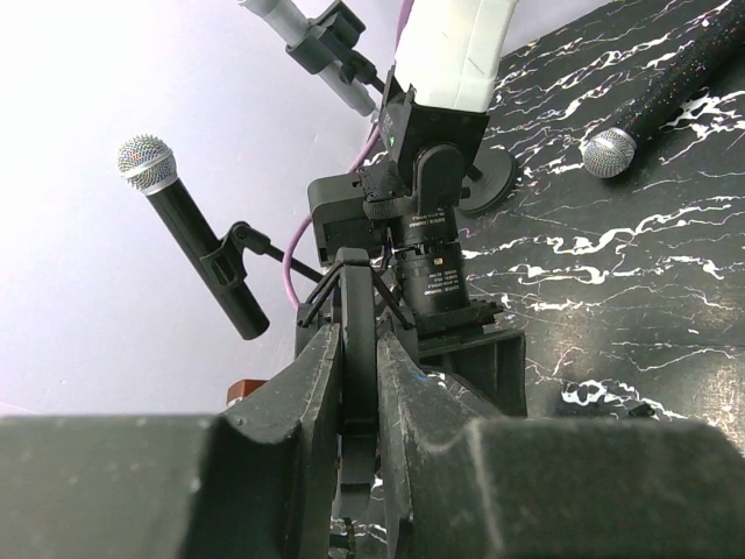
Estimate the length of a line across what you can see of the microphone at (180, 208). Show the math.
Physical size ≈ 23.0 cm
Edge pixels: (129, 139), (268, 326)
Apparent size = √((268 - 129)² + (326 - 139)²) = 233 px
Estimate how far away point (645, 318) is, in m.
0.437
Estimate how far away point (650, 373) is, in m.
0.414
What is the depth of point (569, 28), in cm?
68.6
